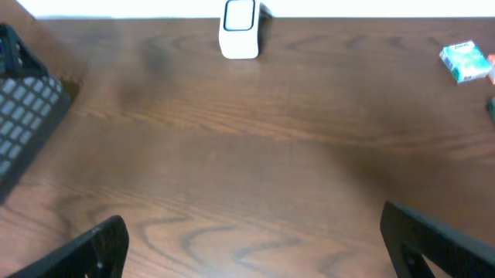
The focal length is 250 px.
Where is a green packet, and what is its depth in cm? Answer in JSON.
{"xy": [462, 58], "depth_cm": 47.3}
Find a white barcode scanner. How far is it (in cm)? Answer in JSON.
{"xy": [240, 35], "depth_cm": 55.7}
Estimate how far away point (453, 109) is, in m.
0.463
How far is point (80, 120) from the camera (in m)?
0.614
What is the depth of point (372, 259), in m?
0.379
